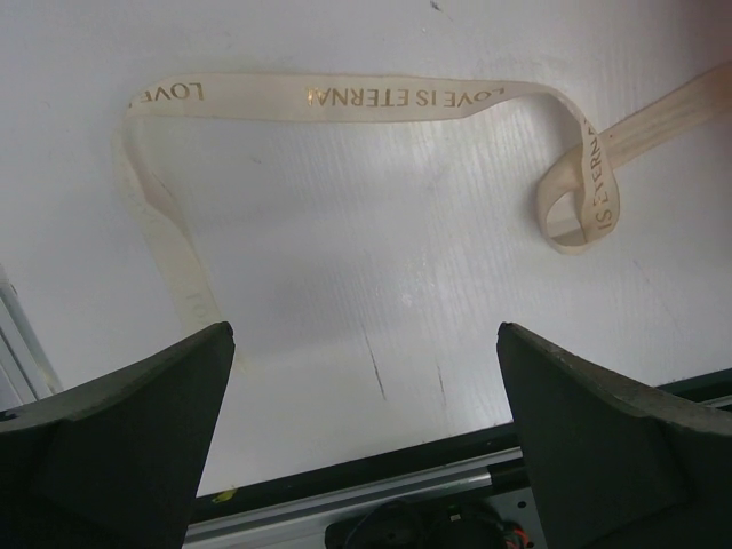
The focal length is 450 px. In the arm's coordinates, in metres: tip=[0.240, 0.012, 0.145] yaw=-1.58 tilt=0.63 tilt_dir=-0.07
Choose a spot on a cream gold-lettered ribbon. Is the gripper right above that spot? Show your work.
Cream gold-lettered ribbon: pixel (278, 97)
Where the gripper would land: (356, 254)
Offset right in the image ≈ -0.043 m
Offset up in the image ≈ 0.090 m
Image right, in the arm's axes = (cos(yaw), sin(yaw)) = (cos(-1.58), sin(-1.58)) = (-0.009, -1.000)
Image up, in the arm's axes = (-sin(yaw), cos(yaw)) = (1.000, -0.009)
Move = offset right × image right + offset up × image up = -0.043 × (-0.009, -1.000) + 0.090 × (1.000, -0.009) = (0.090, 0.042) m
Target = tip + move = (0.240, 0.012) + (0.090, 0.042) = (0.330, 0.054) m
Length of the move = √(0.090² + 0.042²) = 0.099 m
Lined up (within 0.02 m)? 0.099 ≥ 0.02, so no
